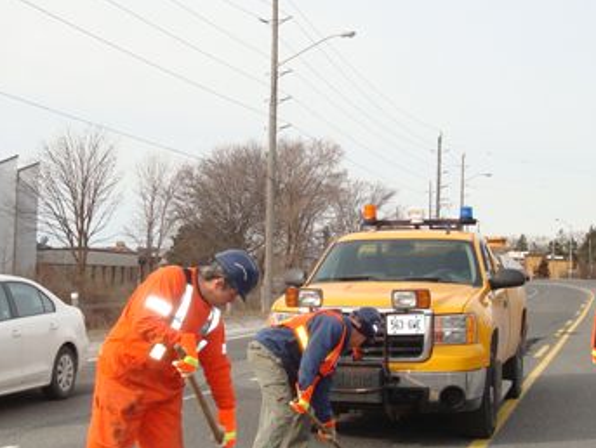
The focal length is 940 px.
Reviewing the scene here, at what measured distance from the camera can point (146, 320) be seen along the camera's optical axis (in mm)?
4805

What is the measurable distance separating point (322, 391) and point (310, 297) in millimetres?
1403

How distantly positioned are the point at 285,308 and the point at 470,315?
1.65 meters

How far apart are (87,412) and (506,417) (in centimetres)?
456

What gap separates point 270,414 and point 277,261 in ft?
164

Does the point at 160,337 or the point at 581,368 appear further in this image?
the point at 581,368

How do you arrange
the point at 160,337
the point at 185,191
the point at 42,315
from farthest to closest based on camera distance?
1. the point at 185,191
2. the point at 42,315
3. the point at 160,337

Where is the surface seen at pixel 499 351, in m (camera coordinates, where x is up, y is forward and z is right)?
(-1.25, 9.15, 1.96)

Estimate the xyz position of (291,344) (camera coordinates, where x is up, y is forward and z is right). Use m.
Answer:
(-0.89, 6.90, -0.05)

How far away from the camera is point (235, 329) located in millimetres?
25460

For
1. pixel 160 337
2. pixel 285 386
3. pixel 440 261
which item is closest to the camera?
pixel 160 337

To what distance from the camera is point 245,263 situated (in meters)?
5.06

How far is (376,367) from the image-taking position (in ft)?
25.7

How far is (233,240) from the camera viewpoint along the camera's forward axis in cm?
5984

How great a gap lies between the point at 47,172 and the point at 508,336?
4250 cm

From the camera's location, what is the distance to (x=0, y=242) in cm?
5129

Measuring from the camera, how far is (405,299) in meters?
8.01

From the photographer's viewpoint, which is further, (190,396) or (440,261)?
(190,396)

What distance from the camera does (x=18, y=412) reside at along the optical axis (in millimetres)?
10460

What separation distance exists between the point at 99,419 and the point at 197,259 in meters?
53.5

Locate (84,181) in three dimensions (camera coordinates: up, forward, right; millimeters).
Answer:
(2216, 49158, -11172)

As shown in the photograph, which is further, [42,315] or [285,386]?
[42,315]

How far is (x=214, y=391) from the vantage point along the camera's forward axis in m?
5.18
